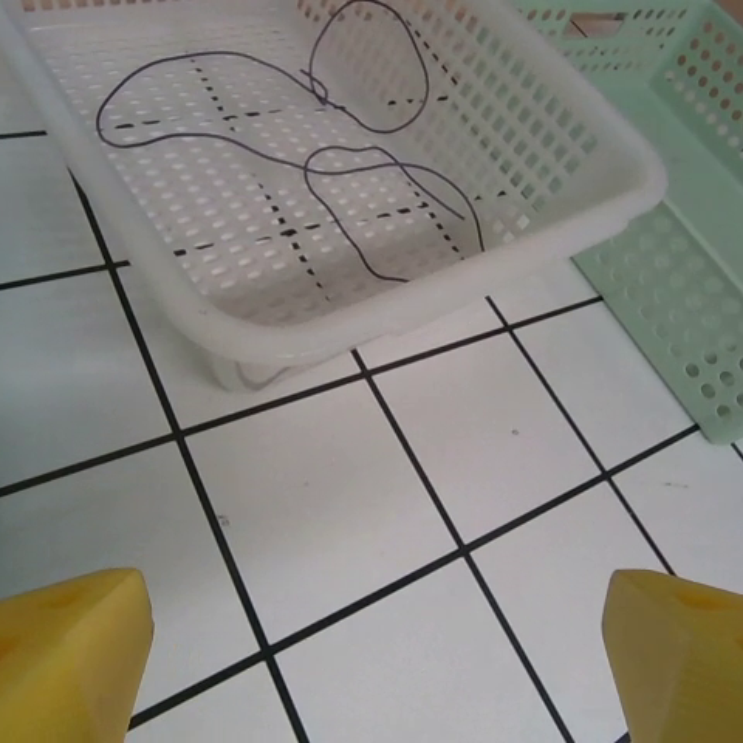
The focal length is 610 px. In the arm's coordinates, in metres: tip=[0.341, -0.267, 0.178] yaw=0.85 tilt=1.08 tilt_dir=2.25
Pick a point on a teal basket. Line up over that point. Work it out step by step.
Teal basket: at (734, 285)
Where the gripper would land: (237, 705)
Error right in the picture: about 0.220 m
Error up in the picture: about 0.192 m
Picture right, in the arm's axes = (cos(yaw), sin(yaw)) = (cos(0.85), sin(0.85)) = (0.660, 0.751)
Picture up, in the arm's axes = (-sin(yaw), cos(yaw)) = (-0.751, 0.660)
Move = error right * picture right + error up * picture up = 0.220 * (0.660, 0.751) + 0.192 * (-0.751, 0.660) = (0.001, 0.292) m
Goal = tip + move = (0.341, -0.267) + (0.001, 0.292) = (0.342, 0.025) m
Distance to move = sqrt(0.001^2 + 0.292^2) = 0.292 m
Lined up already (within 0.02 m)? 0.292 >= 0.02, so no
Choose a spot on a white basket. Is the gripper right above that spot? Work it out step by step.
White basket: at (242, 256)
Where the gripper would land: (237, 705)
Error right in the picture: about -0.026 m
Error up in the picture: about 0.213 m
Picture right, in the arm's axes = (cos(yaw), sin(yaw)) = (cos(0.85), sin(0.85)) = (0.660, 0.751)
Picture up, in the arm's axes = (-sin(yaw), cos(yaw)) = (-0.751, 0.660)
Move = error right * picture right + error up * picture up = -0.026 * (0.660, 0.751) + 0.213 * (-0.751, 0.660) = (-0.177, 0.121) m
Goal = tip + move = (0.341, -0.267) + (-0.177, 0.121) = (0.164, -0.146) m
Distance to move = sqrt((-0.177)^2 + 0.121^2) = 0.214 m
Lined up (within 0.02 m)? 0.214 >= 0.02, so no
